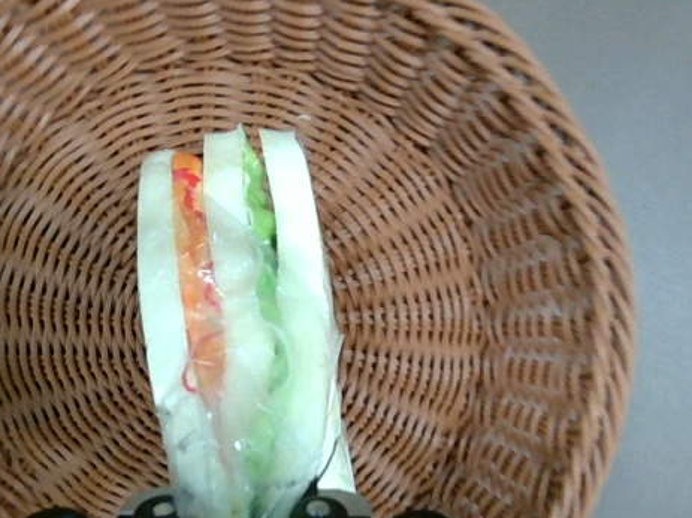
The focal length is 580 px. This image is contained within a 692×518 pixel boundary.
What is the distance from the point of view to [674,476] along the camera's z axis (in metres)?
0.276

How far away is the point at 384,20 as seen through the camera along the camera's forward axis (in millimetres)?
206

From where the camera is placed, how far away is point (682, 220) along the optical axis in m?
0.269

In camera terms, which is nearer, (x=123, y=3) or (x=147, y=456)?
(x=123, y=3)

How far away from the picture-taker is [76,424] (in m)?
0.234

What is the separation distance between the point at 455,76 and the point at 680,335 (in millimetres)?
163

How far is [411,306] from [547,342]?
5.3 centimetres

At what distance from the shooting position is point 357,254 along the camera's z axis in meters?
0.237

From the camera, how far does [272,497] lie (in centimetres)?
11.8

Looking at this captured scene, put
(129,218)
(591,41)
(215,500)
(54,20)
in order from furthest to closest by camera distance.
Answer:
(591,41), (129,218), (54,20), (215,500)

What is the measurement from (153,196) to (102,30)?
0.318 feet

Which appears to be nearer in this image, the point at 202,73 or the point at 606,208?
the point at 606,208

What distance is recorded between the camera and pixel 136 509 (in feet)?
0.370

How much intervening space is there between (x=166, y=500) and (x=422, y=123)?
16.9 cm

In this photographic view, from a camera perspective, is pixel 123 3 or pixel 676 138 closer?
pixel 123 3

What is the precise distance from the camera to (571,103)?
10.30 inches

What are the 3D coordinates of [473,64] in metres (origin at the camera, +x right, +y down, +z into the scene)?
(0.043, -0.066, 0.202)

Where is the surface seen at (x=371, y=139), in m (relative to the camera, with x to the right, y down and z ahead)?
(0.010, -0.048, 0.239)

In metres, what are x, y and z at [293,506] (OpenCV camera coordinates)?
(-0.011, 0.052, 0.118)

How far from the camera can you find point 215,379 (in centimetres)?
12.7

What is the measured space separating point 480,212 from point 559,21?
94 millimetres

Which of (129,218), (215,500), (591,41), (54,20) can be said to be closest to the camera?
(215,500)
